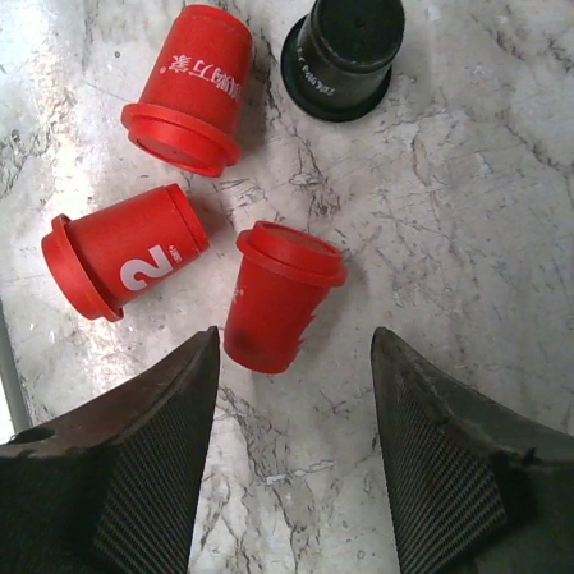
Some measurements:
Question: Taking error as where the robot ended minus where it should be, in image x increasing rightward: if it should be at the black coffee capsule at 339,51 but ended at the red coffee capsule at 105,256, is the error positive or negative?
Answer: negative

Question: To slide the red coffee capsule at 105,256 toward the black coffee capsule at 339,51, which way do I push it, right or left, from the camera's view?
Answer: right

